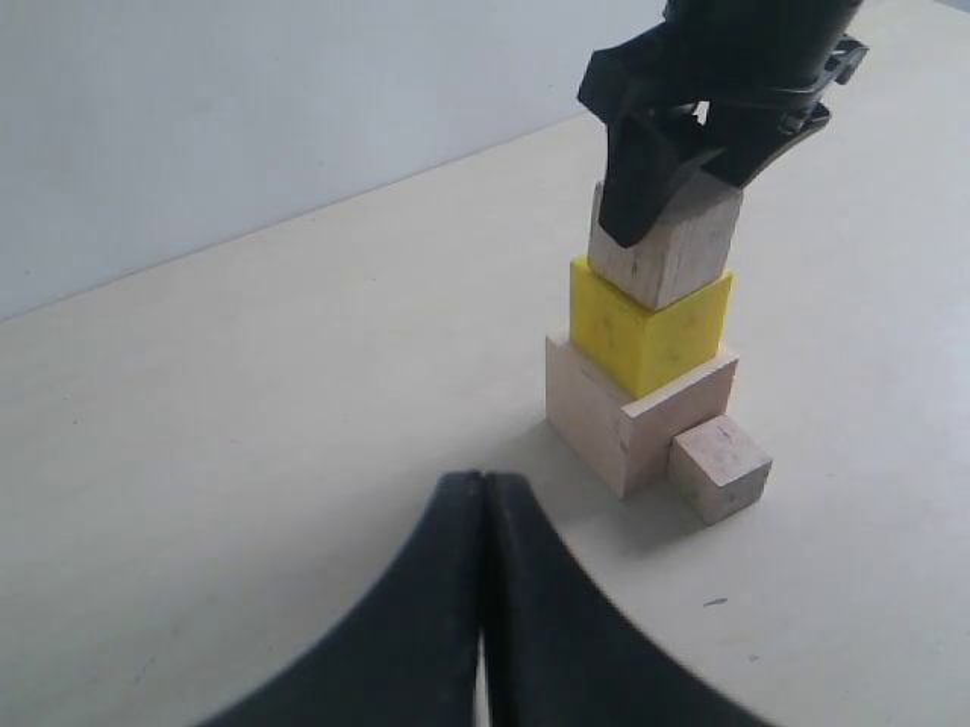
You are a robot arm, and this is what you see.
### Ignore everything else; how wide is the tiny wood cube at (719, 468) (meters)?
0.050 meters

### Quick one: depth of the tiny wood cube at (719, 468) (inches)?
16.5 inches

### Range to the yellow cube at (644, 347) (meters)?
0.376 meters

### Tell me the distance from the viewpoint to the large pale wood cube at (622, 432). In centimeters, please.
41.2 centimeters

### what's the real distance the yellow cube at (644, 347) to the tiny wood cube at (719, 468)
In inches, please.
3.8 inches

